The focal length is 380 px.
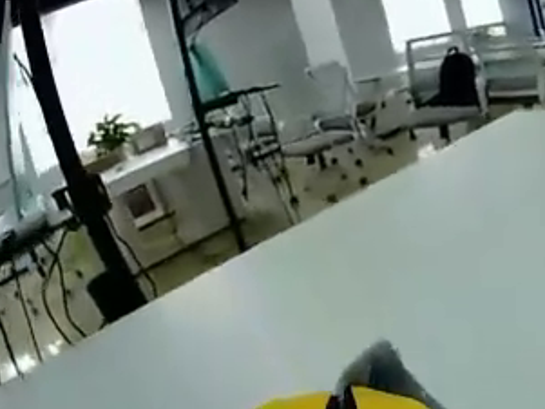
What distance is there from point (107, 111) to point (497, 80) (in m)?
3.87

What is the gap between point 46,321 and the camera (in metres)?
2.38

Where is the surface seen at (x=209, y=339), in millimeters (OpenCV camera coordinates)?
(-51, 103, 281)

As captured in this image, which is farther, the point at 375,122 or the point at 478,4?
the point at 478,4

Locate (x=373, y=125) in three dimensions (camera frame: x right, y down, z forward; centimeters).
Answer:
(91.6, -73.1, 338.8)

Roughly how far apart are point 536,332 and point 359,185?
267.1cm

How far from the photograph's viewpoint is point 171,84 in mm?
4314

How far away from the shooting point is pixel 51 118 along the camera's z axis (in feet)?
1.63

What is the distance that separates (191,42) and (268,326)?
4.969 feet

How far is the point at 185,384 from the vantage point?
23.6 cm

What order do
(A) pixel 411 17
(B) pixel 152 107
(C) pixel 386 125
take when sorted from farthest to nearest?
(A) pixel 411 17 > (B) pixel 152 107 > (C) pixel 386 125

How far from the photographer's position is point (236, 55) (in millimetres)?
4457

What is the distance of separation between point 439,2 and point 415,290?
612.0 cm

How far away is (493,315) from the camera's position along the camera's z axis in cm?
19.9

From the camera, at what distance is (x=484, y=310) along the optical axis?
206 mm

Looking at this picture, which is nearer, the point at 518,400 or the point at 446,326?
the point at 518,400

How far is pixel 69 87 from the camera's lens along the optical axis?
12.473ft

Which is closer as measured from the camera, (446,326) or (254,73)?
(446,326)

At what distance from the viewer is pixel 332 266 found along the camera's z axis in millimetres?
325

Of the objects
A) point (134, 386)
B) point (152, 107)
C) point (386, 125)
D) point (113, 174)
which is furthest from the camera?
point (152, 107)

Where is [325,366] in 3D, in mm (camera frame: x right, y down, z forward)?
(30, 97, 215)

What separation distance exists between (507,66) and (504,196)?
2293mm

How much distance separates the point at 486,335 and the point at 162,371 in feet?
0.73
